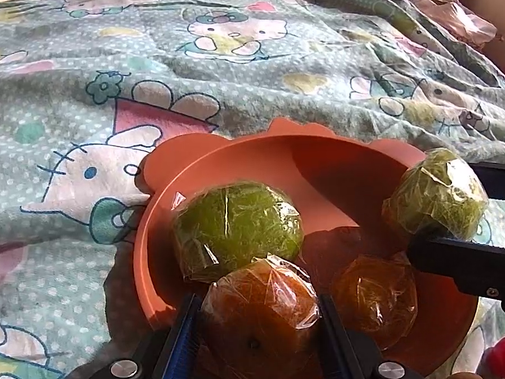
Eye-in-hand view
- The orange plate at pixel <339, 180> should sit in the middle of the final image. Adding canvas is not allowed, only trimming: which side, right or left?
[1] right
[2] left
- 2
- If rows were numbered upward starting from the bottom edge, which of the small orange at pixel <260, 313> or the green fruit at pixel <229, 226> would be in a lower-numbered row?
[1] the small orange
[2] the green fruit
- 1
